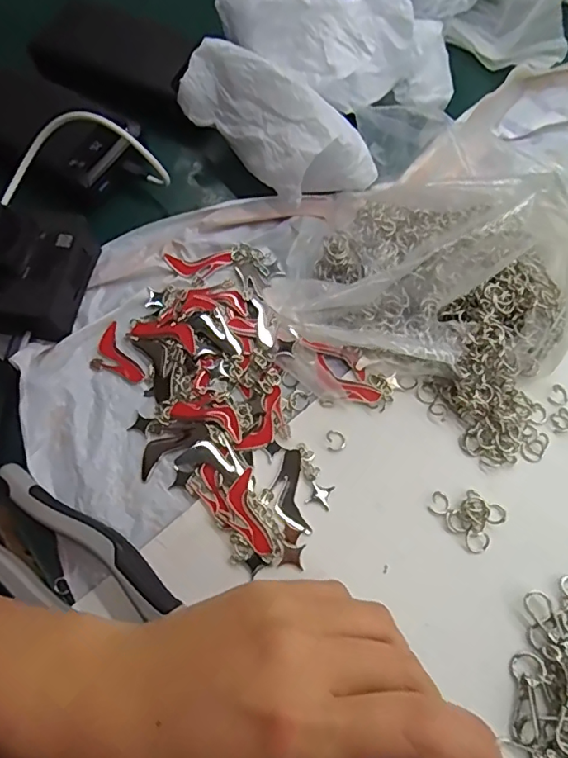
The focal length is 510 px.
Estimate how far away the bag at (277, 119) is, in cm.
35.4
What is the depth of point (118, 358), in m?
0.324
